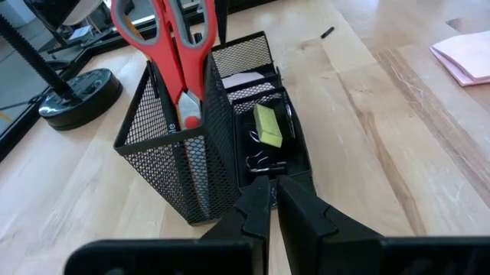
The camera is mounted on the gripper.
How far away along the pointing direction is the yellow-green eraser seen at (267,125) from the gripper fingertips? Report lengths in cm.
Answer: approximately 10.6 centimeters
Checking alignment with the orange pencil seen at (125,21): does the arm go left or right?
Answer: left
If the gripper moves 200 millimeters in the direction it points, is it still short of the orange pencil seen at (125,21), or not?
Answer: no
